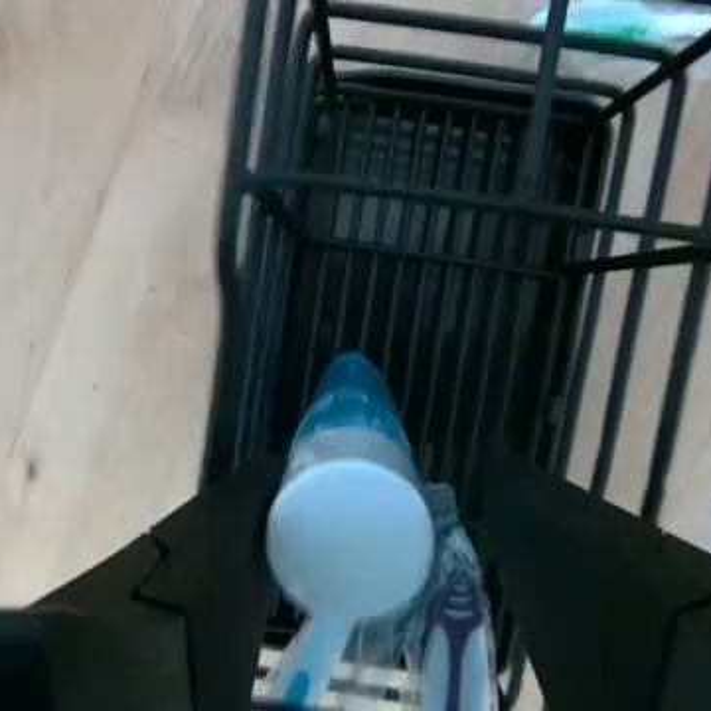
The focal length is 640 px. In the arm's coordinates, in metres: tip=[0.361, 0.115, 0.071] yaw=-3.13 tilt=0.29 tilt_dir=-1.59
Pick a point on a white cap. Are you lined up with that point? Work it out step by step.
White cap: at (350, 544)
Going straight down, the gripper lands at: (378, 473)
Error right in the image ≈ -0.006 m
Error up in the image ≈ -0.002 m
Image right, in the arm's axes = (cos(yaw), sin(yaw)) = (cos(-3.13), sin(-3.13)) = (-1.000, -0.012)
Image up, in the arm's axes = (-sin(yaw), cos(yaw)) = (0.012, -1.000)
Move = error right · image right + error up · image up = -0.006 · (-1.000, -0.012) + (-0.002) · (0.012, -1.000) = (0.006, 0.002) m
Goal = tip + move = (0.361, 0.115) + (0.006, 0.002) = (0.367, 0.117) m
Length of the move = √(0.006² + 0.002²) = 0.006 m
Lined up (within 0.02 m)? 0.006 < 0.02, so yes
